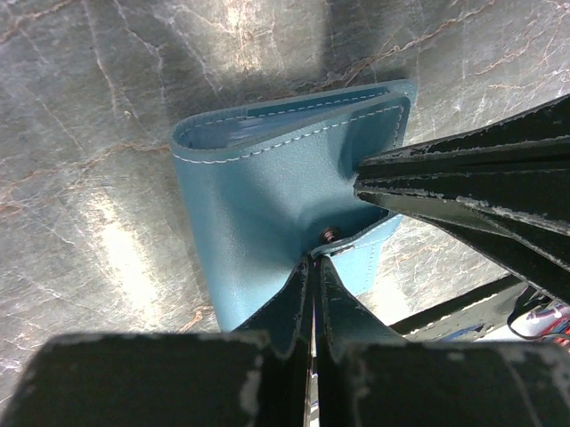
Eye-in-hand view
Input: I'm trying to figure out if the surface at (x=169, y=262) or the surface at (x=258, y=385) is closer to the camera. Which?
Output: When the surface at (x=169, y=262) and the surface at (x=258, y=385) are compared by distance to the camera, the closer is the surface at (x=258, y=385).
Input: Could you estimate how far the surface at (x=525, y=251) is from the camera, in centimetres?
Output: The surface at (x=525, y=251) has a depth from the camera of 11.0cm.
Input: Do you think the surface at (x=124, y=120) or the surface at (x=191, y=278) is closer to the camera?
Output: Between the surface at (x=124, y=120) and the surface at (x=191, y=278), the one more in the foreground is the surface at (x=124, y=120).
Input: Estimate how far from the lens the surface at (x=165, y=103) is. I need it in centimetres.
Output: Relative to the camera, the surface at (x=165, y=103) sits at a depth of 10.2cm.
